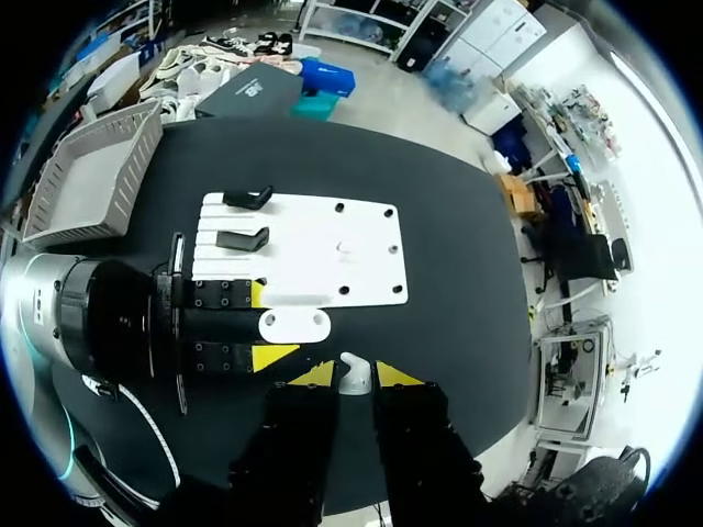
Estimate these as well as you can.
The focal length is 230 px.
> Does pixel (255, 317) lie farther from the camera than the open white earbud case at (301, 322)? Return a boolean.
True
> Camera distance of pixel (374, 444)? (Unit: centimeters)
Somewhere near 27.9 cm.
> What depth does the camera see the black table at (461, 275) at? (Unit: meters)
Around 0.398 m.
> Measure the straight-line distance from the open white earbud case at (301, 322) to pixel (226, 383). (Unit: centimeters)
It comes to 18.1 cm.
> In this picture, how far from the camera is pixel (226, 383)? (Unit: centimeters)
I'd say 23.4 cm.
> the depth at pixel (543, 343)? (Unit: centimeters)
I'd say 159.2 cm.
